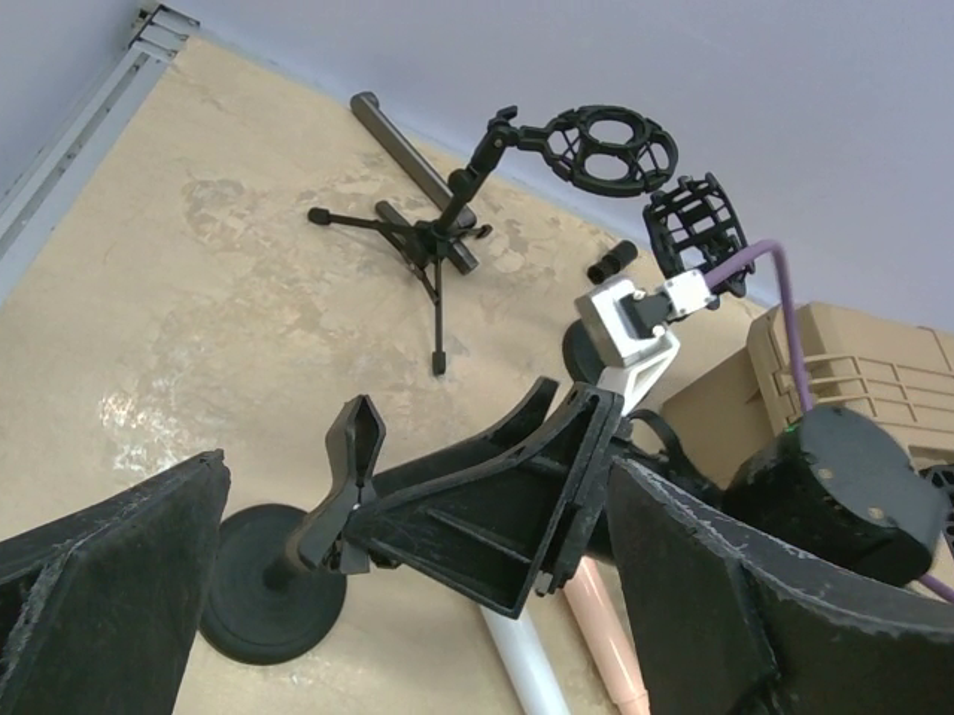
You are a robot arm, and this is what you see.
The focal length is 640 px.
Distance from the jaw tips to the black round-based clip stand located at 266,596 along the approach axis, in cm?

That'd be 9.4 cm.

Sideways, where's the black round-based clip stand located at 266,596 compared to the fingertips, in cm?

12.1 cm left to line up with the black round-based clip stand located at 266,596.

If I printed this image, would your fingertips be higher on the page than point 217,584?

Yes.

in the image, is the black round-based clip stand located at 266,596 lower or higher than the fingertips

The black round-based clip stand located at 266,596 is lower in the image.

